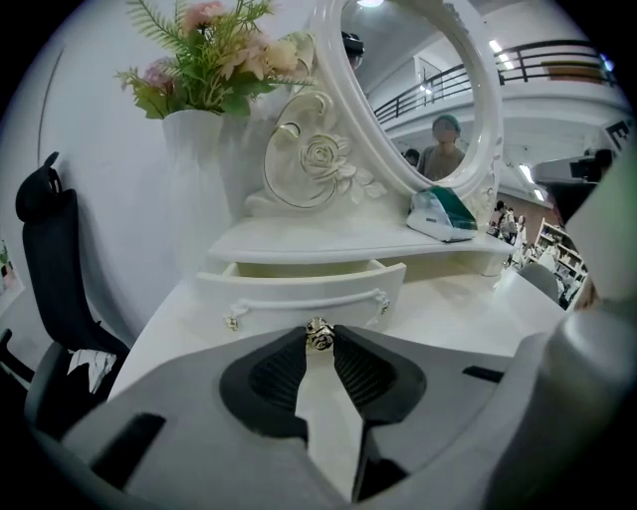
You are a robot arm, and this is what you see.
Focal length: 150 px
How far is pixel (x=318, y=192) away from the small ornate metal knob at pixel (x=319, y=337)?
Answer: 21.1 centimeters
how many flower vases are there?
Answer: there's one flower vase.
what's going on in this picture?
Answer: a gripper is reaching toward the front of a white dressing table that has a mirror, a vase of flowers and a slightly open drawer.
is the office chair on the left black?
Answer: yes, the chair on the left is black.
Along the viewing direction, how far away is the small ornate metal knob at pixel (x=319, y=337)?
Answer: 10.1 centimeters
